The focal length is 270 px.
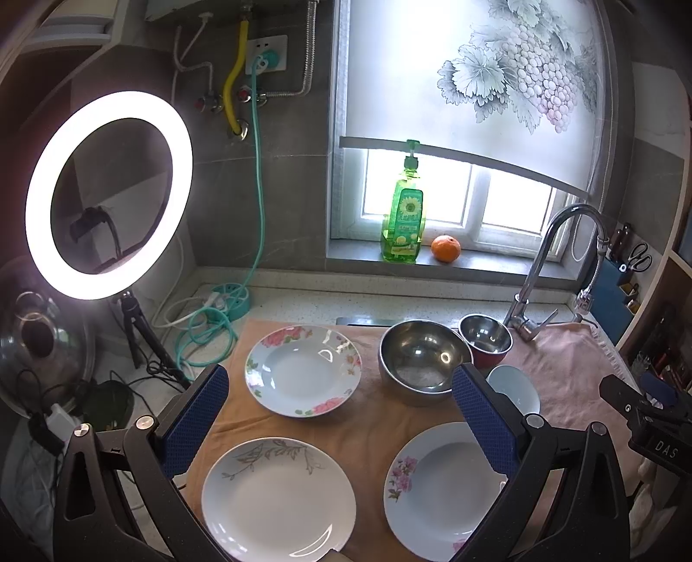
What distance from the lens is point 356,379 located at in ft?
1.217

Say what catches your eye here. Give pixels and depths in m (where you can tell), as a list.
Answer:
- flower plate (441, 489): 0.249 m
- big steel bowl (421, 359): 0.398 m
- cloth (372, 432): 0.329 m
- plain plate (279, 497): 0.244 m
- rose plate (303, 369): 0.415 m
- ring light (108, 194)

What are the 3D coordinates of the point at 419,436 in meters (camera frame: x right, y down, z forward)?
(0.103, 0.195, 0.300)

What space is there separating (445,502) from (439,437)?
0.309 ft

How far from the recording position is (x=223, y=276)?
650 mm

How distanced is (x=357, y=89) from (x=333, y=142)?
0.141 m

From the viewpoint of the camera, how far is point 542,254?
413 millimetres

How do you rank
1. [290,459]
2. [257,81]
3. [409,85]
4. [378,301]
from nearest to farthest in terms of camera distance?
1. [290,459]
2. [257,81]
3. [409,85]
4. [378,301]

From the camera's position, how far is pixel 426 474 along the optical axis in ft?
0.877

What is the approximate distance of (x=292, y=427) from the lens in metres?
0.330

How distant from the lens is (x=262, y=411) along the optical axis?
34.5 cm

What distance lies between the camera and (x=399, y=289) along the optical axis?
2.120ft

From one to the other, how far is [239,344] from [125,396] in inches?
10.14

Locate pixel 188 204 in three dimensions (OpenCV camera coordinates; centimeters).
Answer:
(-37.3, -20.4, 55.1)

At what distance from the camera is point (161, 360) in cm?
35.3

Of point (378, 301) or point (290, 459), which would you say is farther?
point (378, 301)

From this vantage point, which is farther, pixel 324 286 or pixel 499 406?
pixel 324 286

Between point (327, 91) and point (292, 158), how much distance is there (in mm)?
159
